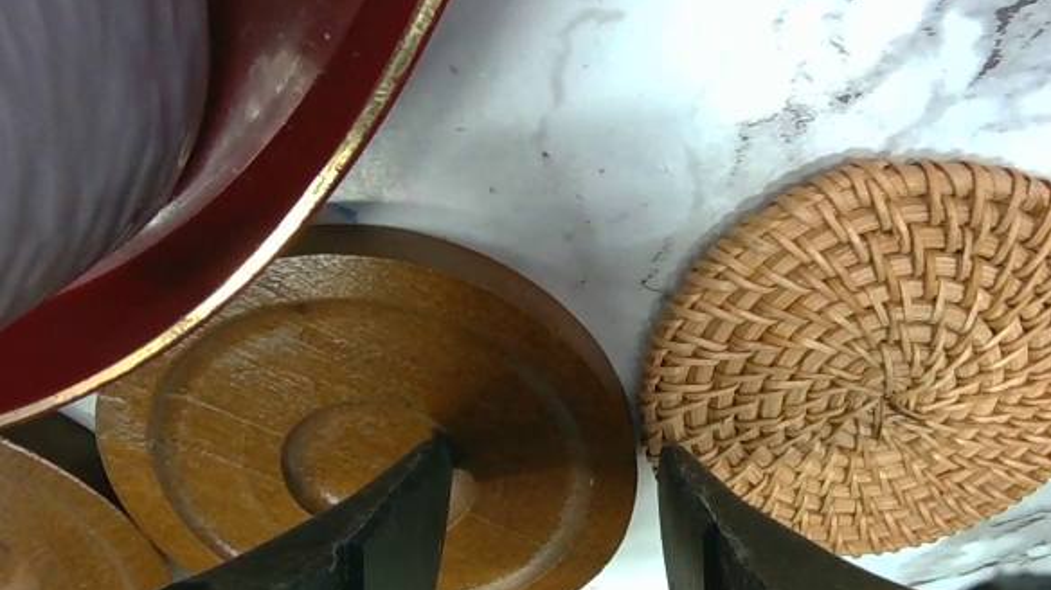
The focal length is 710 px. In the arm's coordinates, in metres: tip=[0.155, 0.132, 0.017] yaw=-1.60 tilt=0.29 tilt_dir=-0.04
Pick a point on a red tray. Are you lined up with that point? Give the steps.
Red tray: at (321, 20)
Spot straight below the gripper: (553, 464)
Offset right in the image: about -0.030 m
Offset up in the image: about 0.085 m
Image right, in the arm's axes = (cos(yaw), sin(yaw)) = (cos(-1.60), sin(-1.60)) = (-0.029, -1.000)
Image up, in the arm's axes = (-sin(yaw), cos(yaw)) = (1.000, -0.029)
Move = offset right * image right + offset up * image up = -0.030 * (-0.029, -1.000) + 0.085 * (1.000, -0.029) = (0.086, 0.028) m
Goal = tip + move = (0.155, 0.132) + (0.086, 0.028) = (0.241, 0.160) m
Length of the move = sqrt(0.086^2 + 0.028^2) = 0.090 m
Lined up (within 0.02 m)? 0.090 >= 0.02, so no
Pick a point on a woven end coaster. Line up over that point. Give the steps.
Woven end coaster: at (906, 340)
Spot straight below the gripper: (553, 464)
Offset right in the image: about 0.068 m
Offset up in the image: about 0.028 m
Image right, in the arm's axes = (cos(yaw), sin(yaw)) = (cos(-1.60), sin(-1.60)) = (-0.029, -1.000)
Image up, in the arm's axes = (-sin(yaw), cos(yaw)) = (1.000, -0.029)
Move = offset right * image right + offset up * image up = 0.068 * (-0.029, -1.000) + 0.028 * (1.000, -0.029) = (0.026, -0.069) m
Goal = tip + move = (0.155, 0.132) + (0.026, -0.069) = (0.181, 0.063) m
Length of the move = sqrt(0.026^2 + (-0.069)^2) = 0.074 m
Already lined up (within 0.02 m)? 0.074 >= 0.02, so no
